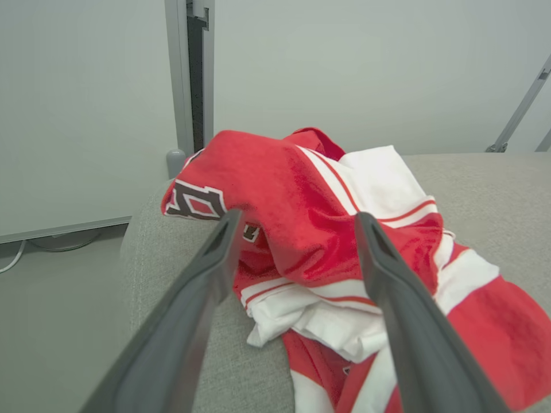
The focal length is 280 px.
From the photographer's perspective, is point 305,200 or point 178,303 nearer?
point 178,303

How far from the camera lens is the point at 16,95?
440 mm

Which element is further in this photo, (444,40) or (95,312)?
(444,40)

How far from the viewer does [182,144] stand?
0.595 meters

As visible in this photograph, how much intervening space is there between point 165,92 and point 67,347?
0.474 metres

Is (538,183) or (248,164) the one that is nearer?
(248,164)

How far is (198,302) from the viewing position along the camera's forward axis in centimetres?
7.3

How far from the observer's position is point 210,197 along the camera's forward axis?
15.2cm

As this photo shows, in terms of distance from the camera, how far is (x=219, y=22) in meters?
0.467

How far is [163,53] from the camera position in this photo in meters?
0.475

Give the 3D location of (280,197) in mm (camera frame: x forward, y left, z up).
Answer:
(145, -3, 5)

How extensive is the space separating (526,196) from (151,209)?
1.507 feet

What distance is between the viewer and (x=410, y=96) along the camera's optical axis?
711 mm

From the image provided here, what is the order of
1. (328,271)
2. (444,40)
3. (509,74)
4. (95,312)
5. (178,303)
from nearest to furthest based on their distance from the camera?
(178,303), (328,271), (95,312), (444,40), (509,74)

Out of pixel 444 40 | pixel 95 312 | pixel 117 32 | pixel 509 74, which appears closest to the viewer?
pixel 117 32

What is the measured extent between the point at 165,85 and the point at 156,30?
3.44 inches

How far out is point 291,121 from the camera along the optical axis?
2.114 feet

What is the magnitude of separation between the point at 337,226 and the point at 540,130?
48.19 inches

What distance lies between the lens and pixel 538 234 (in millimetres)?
275

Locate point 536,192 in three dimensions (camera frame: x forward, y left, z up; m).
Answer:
(0.349, -0.363, 0.020)

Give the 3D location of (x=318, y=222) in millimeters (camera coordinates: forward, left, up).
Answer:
(144, -22, -9)

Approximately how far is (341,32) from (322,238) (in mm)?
553

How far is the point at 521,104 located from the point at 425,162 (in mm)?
888
